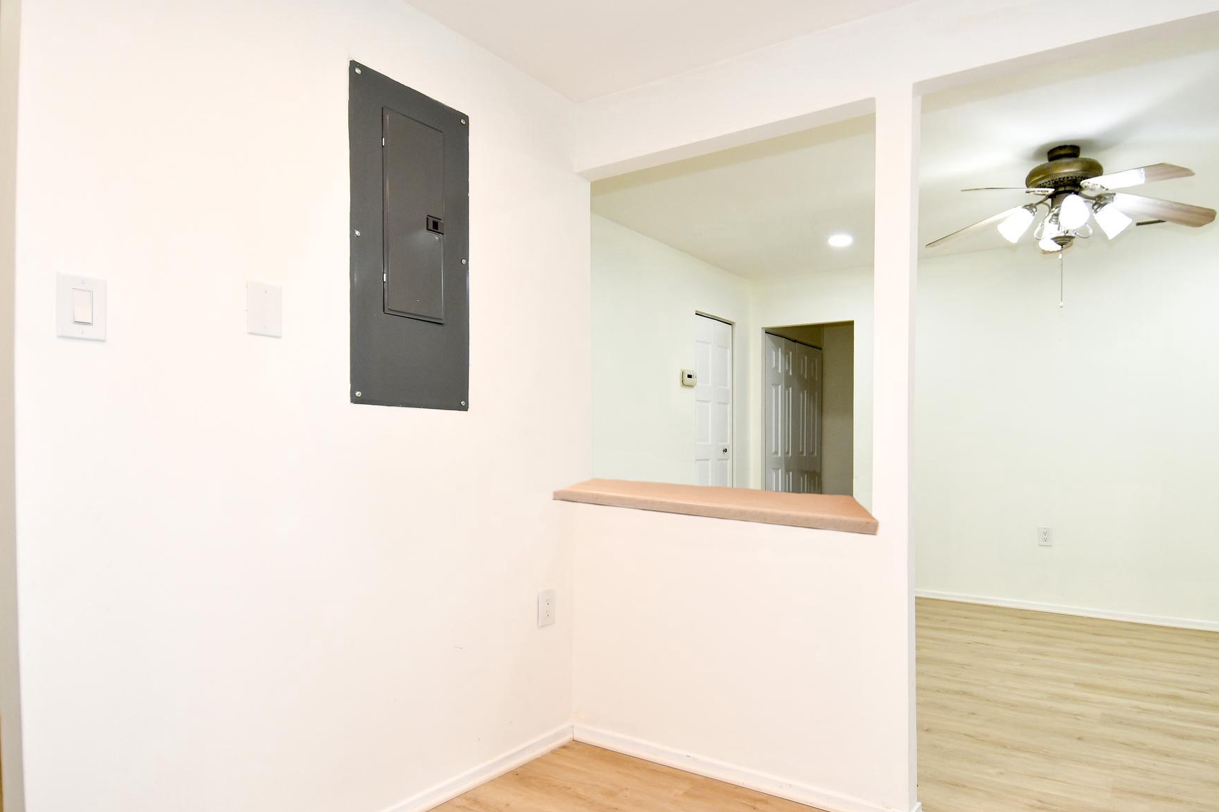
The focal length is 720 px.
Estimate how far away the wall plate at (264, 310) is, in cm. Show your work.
Opposite edges: (264, 283), (264, 336)
Real span ~ 12.5 cm
Span in pixels = 336 - 283 = 53 px
Depth = focal length * real span / span in pixels = 720 * 12.5 / 53 = 169.8 cm
